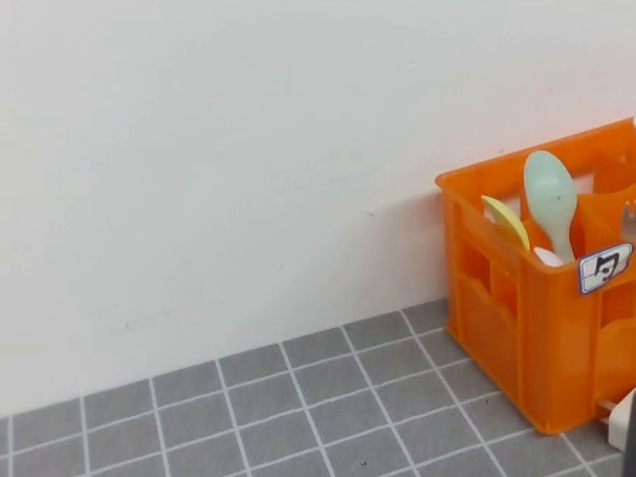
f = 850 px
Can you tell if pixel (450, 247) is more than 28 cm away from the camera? Yes
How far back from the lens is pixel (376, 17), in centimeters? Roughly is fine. Roughly 54 cm from the viewpoint.
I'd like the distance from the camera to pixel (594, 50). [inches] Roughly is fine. I'd estimate 24 in.
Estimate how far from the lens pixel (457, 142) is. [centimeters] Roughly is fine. Pixel (457, 142) sits about 61 cm away.
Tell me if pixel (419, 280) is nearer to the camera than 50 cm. No
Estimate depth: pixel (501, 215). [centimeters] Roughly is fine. 53 cm or so.
